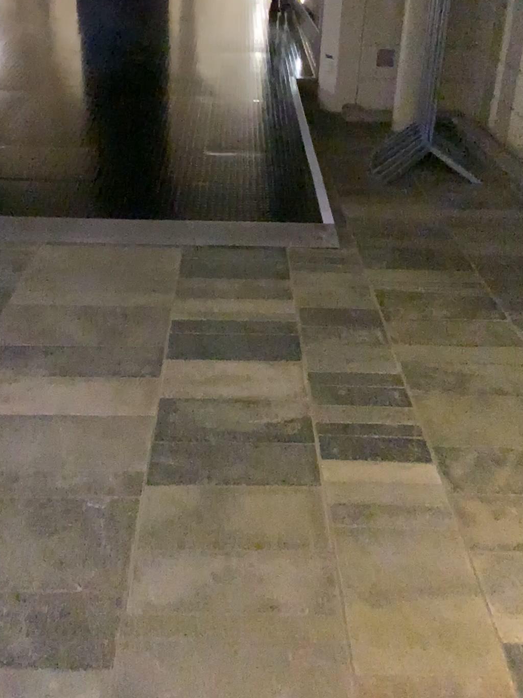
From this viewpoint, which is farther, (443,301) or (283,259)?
(283,259)

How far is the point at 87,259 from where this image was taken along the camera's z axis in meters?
3.31

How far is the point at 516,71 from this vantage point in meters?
4.74

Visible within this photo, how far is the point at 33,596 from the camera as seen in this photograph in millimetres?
1744

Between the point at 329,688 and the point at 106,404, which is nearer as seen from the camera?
the point at 329,688

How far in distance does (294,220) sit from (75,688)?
2583 mm

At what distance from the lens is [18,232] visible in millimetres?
3530

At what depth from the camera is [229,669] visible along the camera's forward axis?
5.29 ft

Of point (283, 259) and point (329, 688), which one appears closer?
point (329, 688)

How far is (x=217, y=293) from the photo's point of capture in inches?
121

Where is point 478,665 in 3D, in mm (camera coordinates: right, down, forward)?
(419, 610, 1647)

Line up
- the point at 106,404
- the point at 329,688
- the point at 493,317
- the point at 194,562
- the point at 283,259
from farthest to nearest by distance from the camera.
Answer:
the point at 283,259
the point at 493,317
the point at 106,404
the point at 194,562
the point at 329,688

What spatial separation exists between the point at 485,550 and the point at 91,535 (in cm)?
91

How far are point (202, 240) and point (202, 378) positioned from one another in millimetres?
1140

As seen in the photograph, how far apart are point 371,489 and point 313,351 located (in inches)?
27.8

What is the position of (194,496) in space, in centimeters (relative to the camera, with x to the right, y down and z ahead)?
(-17, 37, 206)

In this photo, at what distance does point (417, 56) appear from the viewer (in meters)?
4.62

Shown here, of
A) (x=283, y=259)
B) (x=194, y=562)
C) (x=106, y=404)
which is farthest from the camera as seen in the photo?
(x=283, y=259)

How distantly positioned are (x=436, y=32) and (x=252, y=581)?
378 centimetres

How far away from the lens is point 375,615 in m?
1.74

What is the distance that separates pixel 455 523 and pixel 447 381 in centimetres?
66

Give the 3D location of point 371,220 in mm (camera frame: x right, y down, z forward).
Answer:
(520, -607, 3852)

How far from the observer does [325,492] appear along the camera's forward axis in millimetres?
2082
